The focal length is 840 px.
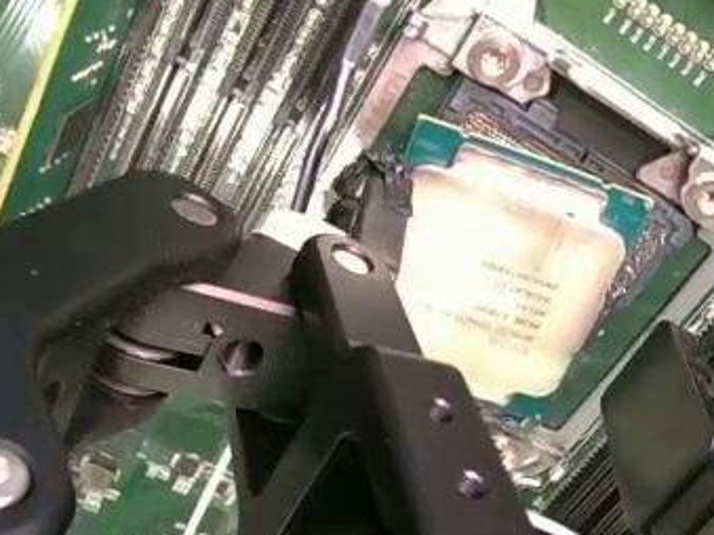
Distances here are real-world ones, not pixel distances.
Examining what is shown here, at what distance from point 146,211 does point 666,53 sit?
0.301 feet

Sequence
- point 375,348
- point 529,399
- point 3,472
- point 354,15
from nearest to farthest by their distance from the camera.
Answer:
point 3,472, point 375,348, point 354,15, point 529,399

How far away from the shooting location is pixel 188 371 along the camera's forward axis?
11.2 centimetres

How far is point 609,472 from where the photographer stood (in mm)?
180

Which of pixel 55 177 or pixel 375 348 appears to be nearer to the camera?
pixel 375 348

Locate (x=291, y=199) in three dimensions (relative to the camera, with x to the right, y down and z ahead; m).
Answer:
(-0.012, -0.013, 0.160)

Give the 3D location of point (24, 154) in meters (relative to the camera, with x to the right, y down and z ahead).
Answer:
(-0.048, -0.016, 0.130)

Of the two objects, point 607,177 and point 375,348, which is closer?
point 375,348

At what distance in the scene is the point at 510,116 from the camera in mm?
147

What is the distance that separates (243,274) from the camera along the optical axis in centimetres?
11.6

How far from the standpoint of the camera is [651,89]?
0.145 m

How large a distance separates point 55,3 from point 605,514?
0.152 m

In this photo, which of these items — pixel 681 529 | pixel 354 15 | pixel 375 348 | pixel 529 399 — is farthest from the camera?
pixel 529 399

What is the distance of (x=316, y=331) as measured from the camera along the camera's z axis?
10.6 centimetres

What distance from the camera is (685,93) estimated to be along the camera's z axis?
0.145m

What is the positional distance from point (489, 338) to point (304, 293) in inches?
2.19

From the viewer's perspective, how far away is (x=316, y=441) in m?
0.096

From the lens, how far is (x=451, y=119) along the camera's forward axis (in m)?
0.148

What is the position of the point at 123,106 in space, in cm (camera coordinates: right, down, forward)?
(-4.0, -2.8, 15.4)

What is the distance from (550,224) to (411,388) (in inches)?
2.83

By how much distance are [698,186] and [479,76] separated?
0.044 m

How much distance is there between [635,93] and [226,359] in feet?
0.280

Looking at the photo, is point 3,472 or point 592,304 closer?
point 3,472
